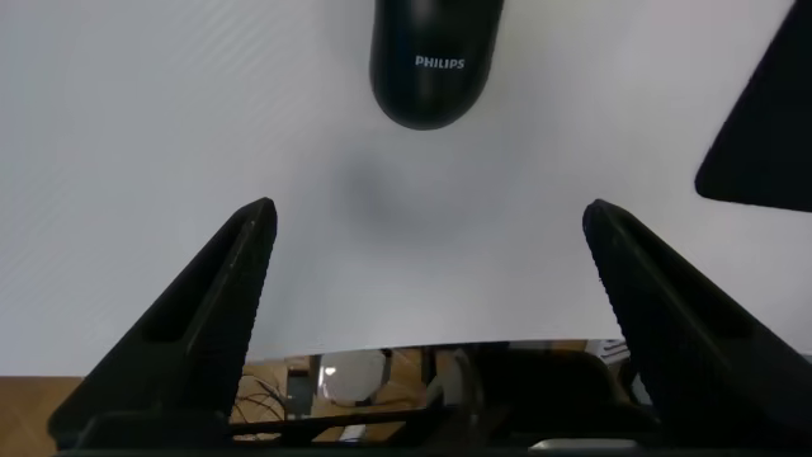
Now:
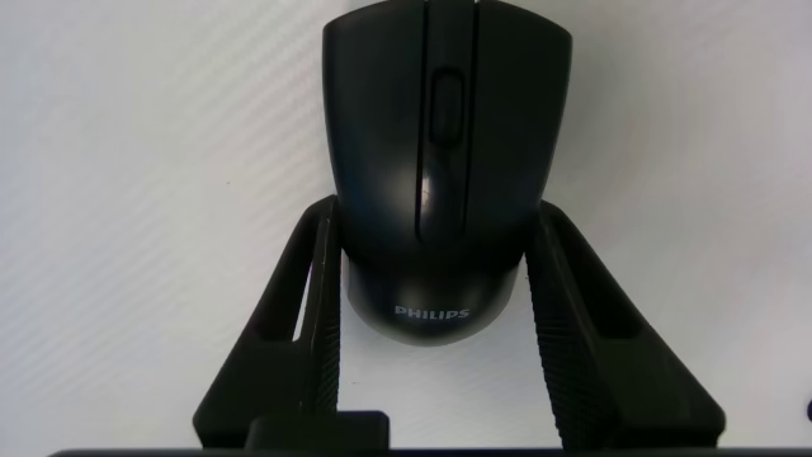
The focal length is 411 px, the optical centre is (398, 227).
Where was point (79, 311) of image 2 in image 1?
[137, 126]
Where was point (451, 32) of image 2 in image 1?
out of view
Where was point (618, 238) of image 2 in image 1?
[549, 35]
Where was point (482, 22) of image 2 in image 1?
out of view
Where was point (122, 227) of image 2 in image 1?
[176, 41]
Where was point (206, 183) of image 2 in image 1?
out of view
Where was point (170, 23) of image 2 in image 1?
out of view
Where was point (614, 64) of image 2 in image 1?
out of view
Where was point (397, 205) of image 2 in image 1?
out of view
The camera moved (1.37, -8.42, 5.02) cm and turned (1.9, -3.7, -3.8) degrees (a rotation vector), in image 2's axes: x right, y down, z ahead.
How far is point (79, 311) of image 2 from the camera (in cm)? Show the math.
Same point in image 1: (137, 126)
Lens distortion: small
Corrected for the turn = (137, 126) rotated by (-1.9, 3.7, 3.8) degrees = (181, 128)
Disparity in y = 128 - 311 = -183 px
Pixels from centre = 128 - 227 = -99 px
Depth = (focal length * move down - pixels from centre * move ahead) / disparity = (411 * (-8.42) - (-99) * 5.02) / (-183) = (-3460.62 - (-496.98)) / (-183) = -2963.64 / (-183) = 16.2 cm
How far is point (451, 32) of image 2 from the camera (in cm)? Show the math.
Same point in image 1: out of view, so can't triangulate
Depth by eye ~ 9.1 cm
